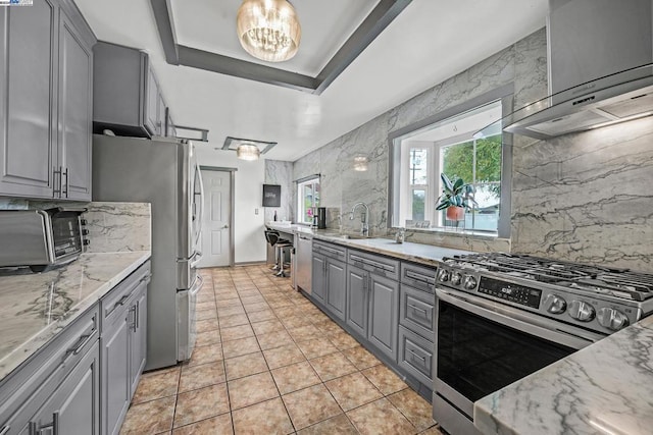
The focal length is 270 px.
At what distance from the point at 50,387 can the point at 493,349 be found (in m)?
1.64

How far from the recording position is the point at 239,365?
216cm

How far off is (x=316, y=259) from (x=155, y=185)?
1889 millimetres

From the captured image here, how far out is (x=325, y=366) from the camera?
2.15 meters

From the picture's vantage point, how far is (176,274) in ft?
6.93

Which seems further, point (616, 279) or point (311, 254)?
point (311, 254)

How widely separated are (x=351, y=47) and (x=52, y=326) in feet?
7.04

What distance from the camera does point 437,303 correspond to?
1.55 meters

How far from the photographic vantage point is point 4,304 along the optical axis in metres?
0.93

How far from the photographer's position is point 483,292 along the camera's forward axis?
4.24 feet

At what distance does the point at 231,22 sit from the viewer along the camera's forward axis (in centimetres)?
181

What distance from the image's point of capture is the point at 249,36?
4.88 ft

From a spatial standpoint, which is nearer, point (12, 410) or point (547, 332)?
point (12, 410)

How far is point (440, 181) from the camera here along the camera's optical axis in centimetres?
301

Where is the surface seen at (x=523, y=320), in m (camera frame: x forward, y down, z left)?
(1.12, 0.43, -0.82)

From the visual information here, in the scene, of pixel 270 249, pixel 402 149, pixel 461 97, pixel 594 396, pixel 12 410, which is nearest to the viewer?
pixel 594 396

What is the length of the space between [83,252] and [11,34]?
1.30 metres

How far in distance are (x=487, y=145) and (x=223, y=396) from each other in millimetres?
2960

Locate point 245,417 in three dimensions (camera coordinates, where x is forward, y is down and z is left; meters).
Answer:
(1.61, 1.19, 0.48)

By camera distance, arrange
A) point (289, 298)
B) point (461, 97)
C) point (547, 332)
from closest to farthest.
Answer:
point (547, 332) < point (461, 97) < point (289, 298)

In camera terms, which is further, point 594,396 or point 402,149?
point 402,149

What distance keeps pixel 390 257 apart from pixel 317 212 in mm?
2645

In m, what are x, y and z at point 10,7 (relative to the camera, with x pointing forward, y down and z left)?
(1.14, -0.89, 1.33)
